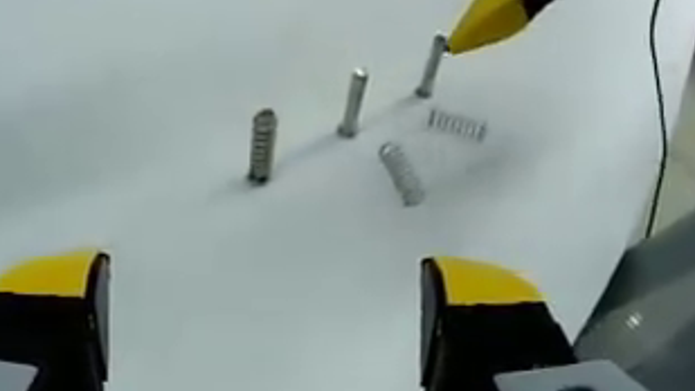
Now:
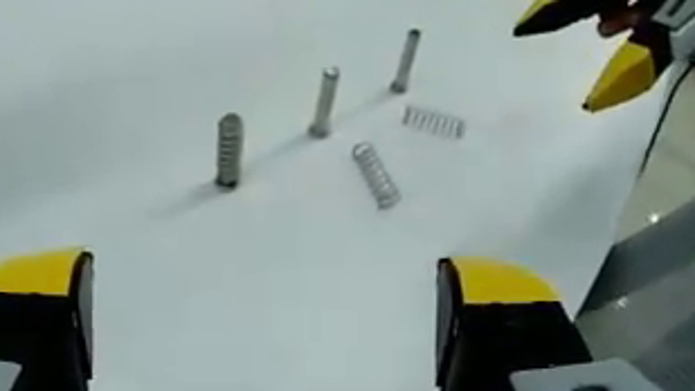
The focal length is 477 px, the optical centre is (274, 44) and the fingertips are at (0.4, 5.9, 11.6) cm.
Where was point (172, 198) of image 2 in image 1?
[202, 193]
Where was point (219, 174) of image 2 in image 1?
[251, 168]
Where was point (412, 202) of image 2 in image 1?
[437, 201]
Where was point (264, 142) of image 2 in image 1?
[294, 140]
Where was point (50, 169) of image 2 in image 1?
[79, 164]
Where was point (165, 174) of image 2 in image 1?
[195, 169]
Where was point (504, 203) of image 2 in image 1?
[522, 204]
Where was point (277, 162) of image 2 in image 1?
[307, 160]
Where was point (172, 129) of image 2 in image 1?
[200, 127]
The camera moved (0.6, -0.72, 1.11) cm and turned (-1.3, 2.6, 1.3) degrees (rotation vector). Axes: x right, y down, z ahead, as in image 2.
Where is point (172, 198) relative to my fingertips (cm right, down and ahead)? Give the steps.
In image 1: (202, 193)
Lens distortion: too large to triangulate
Depth ≈ 28.9 cm
Right of the camera ≈ -6.5 cm
Down from the camera ≈ 9.9 cm
From the fingertips = (right, down, depth) − fingertips = (-6.5, 9.9, 28.9) − (0.4, 5.9, 11.6) = (-6.9, 4.0, 17.3) cm
If I closed now, would that point be between the fingertips? no
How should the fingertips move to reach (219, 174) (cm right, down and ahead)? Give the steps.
In image 1: (251, 168)
Lens distortion: small
Corrected for the turn = (251, 168) rotated by (1.3, -2.6, -1.3) degrees = (232, 158)
Disparity in y = 158 − 174 = -16 px
Pixels from centre = 158 − 44 = 114 px
Depth = (focal length × move down − pixels from centre × move ahead) ÷ disparity = (477 × (-0.72) − 114 × 1.11) ÷ (-16) = (-343.44 − 126.54) ÷ (-16) = -469.98 ÷ (-16) = 29.4 cm
Right of the camera ≈ -3.5 cm
Down from the camera ≈ 8.2 cm
From the fingertips = (right, down, depth) − fingertips = (-3.5, 8.2, 29.4) − (0.4, 5.9, 11.6) = (-3.9, 2.3, 17.8) cm
If I closed now, would that point be between the fingertips? no
